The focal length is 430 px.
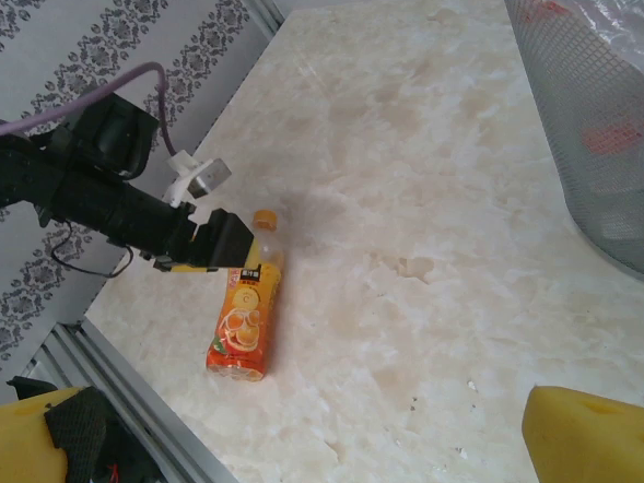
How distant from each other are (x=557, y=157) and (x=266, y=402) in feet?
1.17

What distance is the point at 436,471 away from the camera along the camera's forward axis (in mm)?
346

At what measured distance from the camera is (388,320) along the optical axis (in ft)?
1.42

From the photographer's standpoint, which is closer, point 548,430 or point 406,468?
point 548,430

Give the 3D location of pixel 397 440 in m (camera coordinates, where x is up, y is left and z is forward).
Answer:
(-0.174, -0.066, 0.372)

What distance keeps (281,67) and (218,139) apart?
0.17 meters

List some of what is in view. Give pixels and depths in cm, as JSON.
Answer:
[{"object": "bottle", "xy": [245, 313], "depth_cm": 46.3}]

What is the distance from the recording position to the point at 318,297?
1.607 feet

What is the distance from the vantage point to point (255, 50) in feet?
2.98

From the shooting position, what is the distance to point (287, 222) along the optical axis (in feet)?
1.89

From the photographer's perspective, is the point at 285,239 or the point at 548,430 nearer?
the point at 548,430

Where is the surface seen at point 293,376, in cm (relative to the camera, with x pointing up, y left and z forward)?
(-14.4, 3.0, 45.6)

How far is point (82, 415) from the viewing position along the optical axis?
85 millimetres

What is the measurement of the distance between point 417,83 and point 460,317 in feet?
1.09

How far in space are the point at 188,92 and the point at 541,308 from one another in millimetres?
725

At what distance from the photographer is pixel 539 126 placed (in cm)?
45.2

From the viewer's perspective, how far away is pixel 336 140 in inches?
23.82

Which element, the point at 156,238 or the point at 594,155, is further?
the point at 156,238
